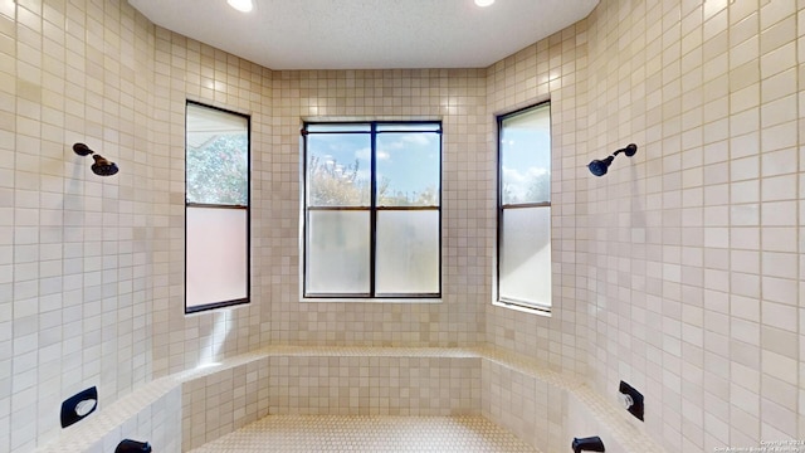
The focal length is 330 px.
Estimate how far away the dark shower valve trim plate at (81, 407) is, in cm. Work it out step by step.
Edge pixels: (59, 416), (98, 397)
Real span ≈ 20.5 cm
Apparent span = √((98 − 59)² + (416 − 397)²) = 43 px
Depth = focal length × real span ÷ apparent span = 330 × 20.5 ÷ 43 = 157.3 cm
